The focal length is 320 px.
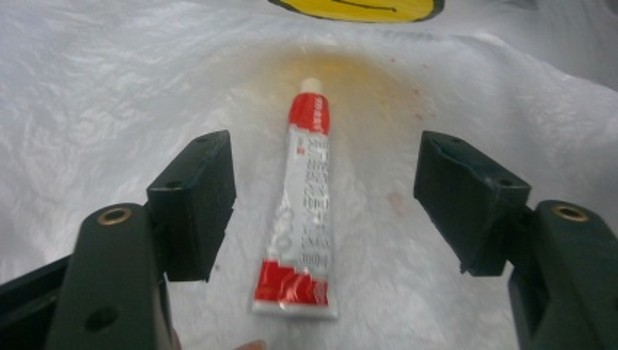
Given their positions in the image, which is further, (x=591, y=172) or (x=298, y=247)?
(x=591, y=172)

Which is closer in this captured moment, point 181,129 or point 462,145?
point 462,145

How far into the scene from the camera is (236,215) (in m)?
0.148

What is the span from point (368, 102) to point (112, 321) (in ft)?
0.621

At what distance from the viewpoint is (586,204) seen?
0.182 metres

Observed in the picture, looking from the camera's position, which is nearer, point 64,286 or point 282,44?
point 64,286

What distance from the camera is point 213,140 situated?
0.098m

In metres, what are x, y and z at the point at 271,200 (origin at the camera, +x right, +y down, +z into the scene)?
(-0.018, 0.012, 0.155)

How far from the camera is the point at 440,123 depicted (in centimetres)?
20.8

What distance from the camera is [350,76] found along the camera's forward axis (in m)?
0.226

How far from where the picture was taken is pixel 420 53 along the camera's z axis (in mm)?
259

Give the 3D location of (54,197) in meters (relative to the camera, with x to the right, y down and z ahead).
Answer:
(-0.113, 0.010, 0.139)

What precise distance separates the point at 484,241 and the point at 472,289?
0.078 m

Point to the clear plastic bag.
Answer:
(110, 88)

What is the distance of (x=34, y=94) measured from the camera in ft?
0.555

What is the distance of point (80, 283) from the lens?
55mm

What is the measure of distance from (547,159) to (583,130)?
5.5 centimetres

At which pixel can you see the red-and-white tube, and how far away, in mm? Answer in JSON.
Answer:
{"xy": [303, 200], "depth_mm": 146}

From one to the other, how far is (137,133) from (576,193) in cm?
25.3
